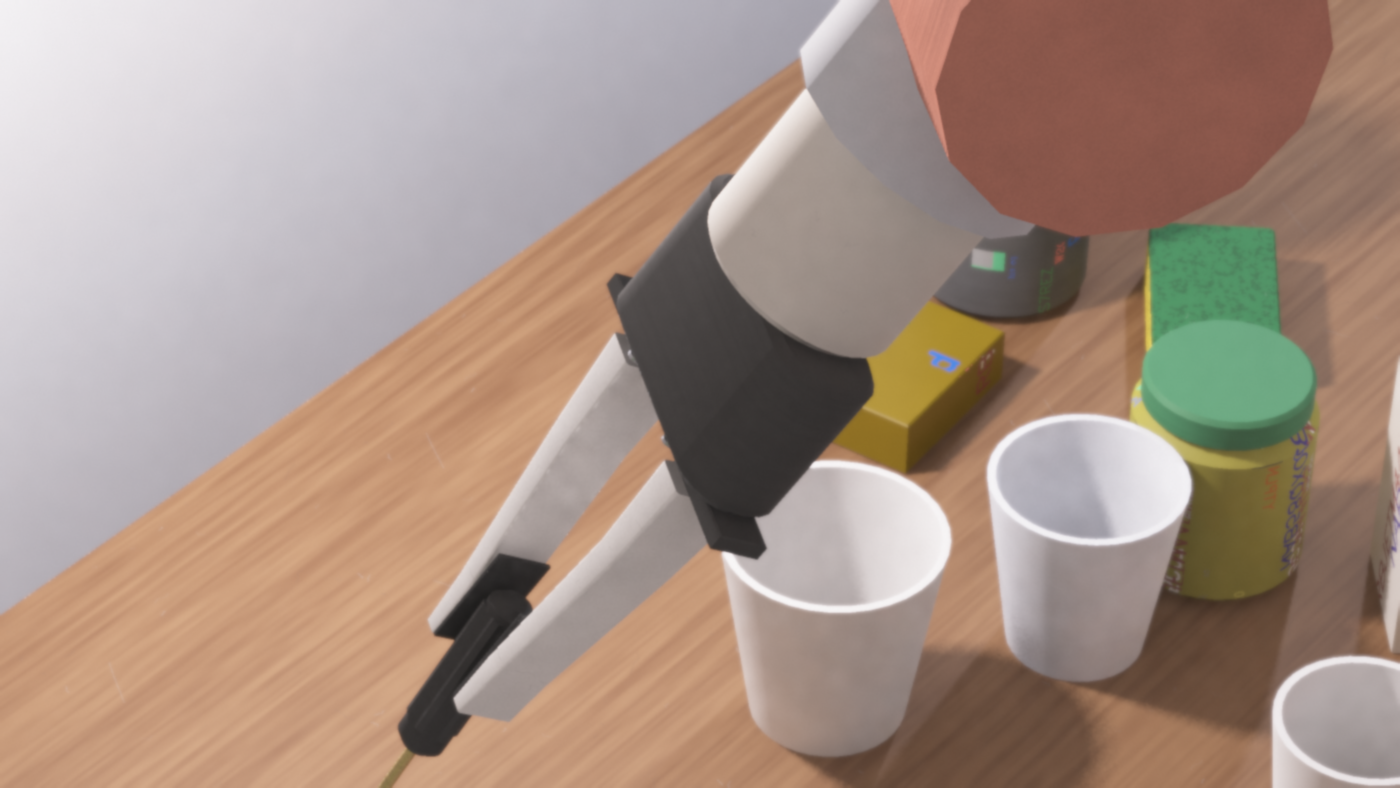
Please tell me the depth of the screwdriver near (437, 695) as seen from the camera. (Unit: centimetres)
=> 127 centimeters
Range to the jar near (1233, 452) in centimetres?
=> 167 centimeters
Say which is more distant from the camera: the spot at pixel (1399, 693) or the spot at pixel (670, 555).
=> the spot at pixel (1399, 693)
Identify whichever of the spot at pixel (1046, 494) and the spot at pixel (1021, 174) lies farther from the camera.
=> the spot at pixel (1046, 494)
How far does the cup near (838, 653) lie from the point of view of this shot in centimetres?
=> 159 centimeters
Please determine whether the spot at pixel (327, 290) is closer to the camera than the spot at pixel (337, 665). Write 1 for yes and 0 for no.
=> 0
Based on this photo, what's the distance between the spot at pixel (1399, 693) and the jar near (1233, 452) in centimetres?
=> 16 centimeters
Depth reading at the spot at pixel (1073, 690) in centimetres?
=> 167 centimeters
